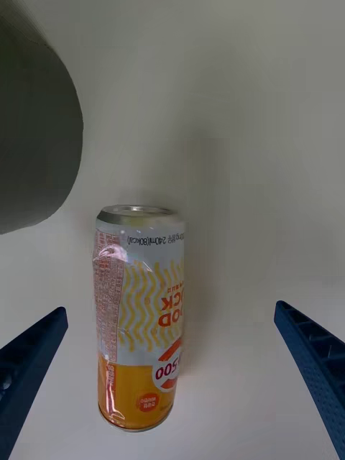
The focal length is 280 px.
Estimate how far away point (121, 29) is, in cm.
18.0
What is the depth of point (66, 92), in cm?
19.2
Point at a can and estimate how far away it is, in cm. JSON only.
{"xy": [141, 320], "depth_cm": 15.6}
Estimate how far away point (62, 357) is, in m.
0.258
